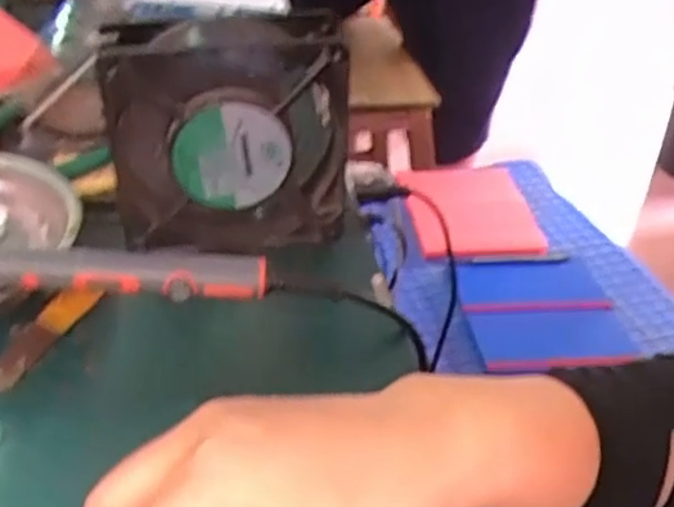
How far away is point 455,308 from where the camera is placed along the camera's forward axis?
0.904m

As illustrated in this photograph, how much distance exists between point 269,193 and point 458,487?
0.210 metres

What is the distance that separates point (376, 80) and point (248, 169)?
96.9 centimetres

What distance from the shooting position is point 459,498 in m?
0.253

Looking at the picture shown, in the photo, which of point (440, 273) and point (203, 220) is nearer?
point (203, 220)

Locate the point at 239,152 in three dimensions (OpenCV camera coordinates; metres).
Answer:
(-0.049, -0.051, 0.395)

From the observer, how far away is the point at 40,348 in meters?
0.367

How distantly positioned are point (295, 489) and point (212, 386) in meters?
0.158

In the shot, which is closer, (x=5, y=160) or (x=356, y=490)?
(x=356, y=490)

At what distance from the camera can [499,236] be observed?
1.042 m

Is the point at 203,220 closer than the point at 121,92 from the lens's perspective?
No

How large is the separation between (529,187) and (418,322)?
35.8 cm

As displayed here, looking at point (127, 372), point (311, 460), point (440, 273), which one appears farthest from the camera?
point (440, 273)

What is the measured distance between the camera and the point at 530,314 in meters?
0.879

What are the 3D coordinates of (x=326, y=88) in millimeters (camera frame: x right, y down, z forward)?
(-5, -82, 389)

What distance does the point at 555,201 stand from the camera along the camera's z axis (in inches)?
44.49

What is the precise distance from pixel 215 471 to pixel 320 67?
0.223 m

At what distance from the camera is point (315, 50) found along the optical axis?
37.3 centimetres

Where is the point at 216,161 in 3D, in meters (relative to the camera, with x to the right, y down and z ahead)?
(-0.061, -0.047, 0.396)

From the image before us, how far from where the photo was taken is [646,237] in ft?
6.699

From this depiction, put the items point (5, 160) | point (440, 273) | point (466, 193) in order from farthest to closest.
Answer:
point (466, 193) > point (440, 273) > point (5, 160)

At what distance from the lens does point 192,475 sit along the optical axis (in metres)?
0.226

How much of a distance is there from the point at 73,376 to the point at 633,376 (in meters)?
0.247
